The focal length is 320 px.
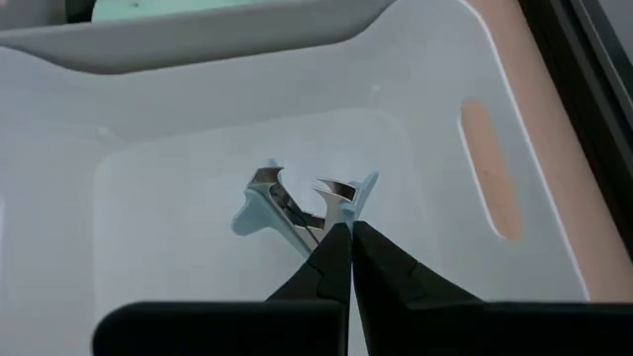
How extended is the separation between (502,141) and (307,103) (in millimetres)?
99

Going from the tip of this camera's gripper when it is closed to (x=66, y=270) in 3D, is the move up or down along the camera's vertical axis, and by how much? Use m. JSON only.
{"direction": "down", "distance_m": 0.023}

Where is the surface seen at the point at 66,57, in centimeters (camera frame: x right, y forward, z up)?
(-9.3, 11.7, 4.5)

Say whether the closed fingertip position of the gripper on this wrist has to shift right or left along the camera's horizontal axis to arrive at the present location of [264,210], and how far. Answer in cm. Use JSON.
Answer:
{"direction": "left", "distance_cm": 3.2}

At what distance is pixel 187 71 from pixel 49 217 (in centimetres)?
8.6

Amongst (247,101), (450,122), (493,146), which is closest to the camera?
(493,146)

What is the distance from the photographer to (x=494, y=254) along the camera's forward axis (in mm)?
125

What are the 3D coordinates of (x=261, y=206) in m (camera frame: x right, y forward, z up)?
(-0.023, 0.130, -0.011)

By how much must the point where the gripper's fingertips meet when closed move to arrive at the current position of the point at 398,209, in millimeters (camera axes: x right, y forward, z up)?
(34, 67, 2)

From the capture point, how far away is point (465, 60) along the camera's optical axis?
125 millimetres

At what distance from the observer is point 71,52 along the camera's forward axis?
0.115 meters

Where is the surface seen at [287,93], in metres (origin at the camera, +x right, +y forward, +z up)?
(-0.015, 0.163, 0.044)

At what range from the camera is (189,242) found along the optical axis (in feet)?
0.551

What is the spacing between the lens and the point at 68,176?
0.490ft

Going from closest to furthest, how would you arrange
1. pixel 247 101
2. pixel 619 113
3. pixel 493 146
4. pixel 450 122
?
pixel 493 146 < pixel 450 122 < pixel 247 101 < pixel 619 113

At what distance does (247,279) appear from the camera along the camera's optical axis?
164 mm

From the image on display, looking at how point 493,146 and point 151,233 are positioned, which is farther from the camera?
point 151,233

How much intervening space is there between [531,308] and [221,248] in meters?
0.155

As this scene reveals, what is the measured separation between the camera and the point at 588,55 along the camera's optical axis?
19.2 centimetres

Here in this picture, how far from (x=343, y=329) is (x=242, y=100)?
143mm

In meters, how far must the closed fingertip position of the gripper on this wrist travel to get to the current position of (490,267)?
0.064

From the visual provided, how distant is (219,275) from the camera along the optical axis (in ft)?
0.538

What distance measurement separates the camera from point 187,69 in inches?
5.24

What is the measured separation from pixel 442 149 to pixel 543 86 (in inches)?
4.33

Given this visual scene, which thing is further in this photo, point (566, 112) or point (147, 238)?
point (566, 112)

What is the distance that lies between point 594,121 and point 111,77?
10.00 inches

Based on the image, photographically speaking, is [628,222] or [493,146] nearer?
[493,146]
